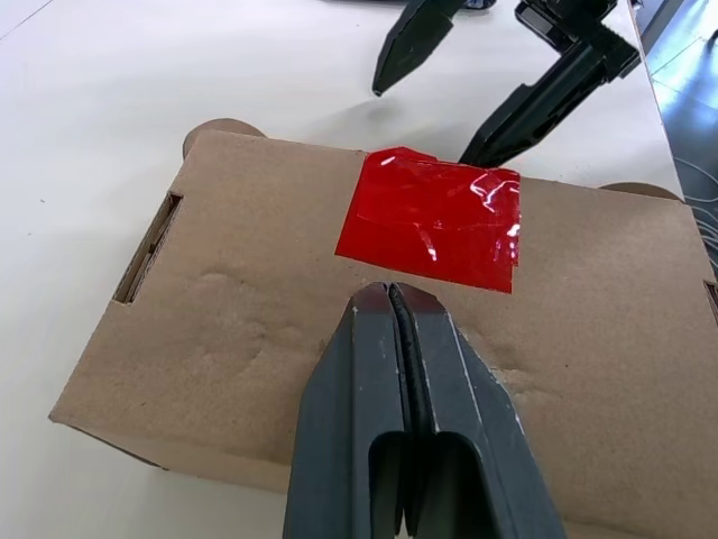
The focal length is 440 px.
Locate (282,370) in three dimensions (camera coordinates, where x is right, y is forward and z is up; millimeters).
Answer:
(-16, 94, -21)

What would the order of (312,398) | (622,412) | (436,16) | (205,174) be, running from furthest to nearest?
(436,16) → (205,174) → (622,412) → (312,398)

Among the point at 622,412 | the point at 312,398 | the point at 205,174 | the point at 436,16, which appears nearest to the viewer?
the point at 312,398

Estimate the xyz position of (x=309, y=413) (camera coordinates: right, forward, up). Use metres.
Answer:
(-0.007, 0.062, -0.020)

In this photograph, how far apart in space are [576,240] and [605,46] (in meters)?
0.099

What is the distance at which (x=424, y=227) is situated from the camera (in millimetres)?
115

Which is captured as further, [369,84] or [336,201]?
[369,84]

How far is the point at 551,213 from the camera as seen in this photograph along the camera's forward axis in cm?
12.0

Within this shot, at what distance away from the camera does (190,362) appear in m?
0.095

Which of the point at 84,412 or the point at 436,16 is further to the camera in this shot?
the point at 436,16

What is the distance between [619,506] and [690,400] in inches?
1.20

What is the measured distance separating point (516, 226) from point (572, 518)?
6.8 cm

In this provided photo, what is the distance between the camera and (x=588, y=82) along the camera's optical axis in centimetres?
17.1

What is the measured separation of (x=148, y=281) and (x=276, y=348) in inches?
1.47

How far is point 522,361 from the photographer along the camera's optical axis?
0.326ft

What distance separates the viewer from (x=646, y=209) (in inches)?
4.77

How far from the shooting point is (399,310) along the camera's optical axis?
86 millimetres

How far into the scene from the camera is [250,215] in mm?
119

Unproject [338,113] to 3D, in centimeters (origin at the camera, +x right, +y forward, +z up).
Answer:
(-1.1, 24.6, 8.8)

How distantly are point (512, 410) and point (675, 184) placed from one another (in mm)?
219

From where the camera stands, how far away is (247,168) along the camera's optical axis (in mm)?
129

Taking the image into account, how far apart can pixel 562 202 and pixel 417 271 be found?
0.158 feet

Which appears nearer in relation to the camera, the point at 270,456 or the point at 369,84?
the point at 270,456
